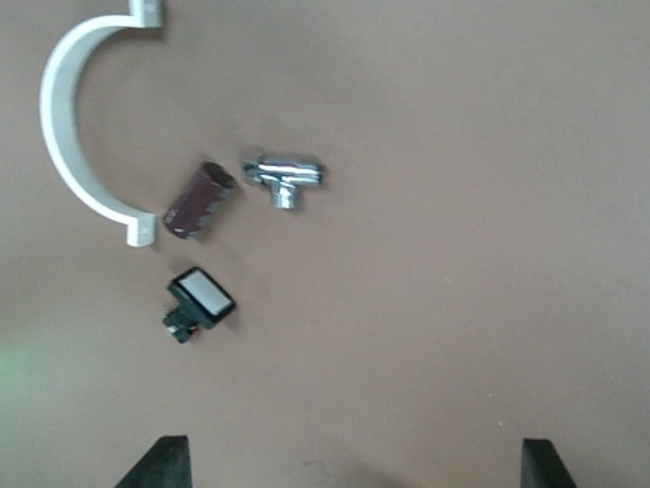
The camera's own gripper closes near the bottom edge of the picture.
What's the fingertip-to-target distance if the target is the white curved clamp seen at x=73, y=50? 0.427 metres
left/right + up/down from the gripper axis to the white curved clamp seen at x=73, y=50 0.239 metres to the left, then 0.199 metres up
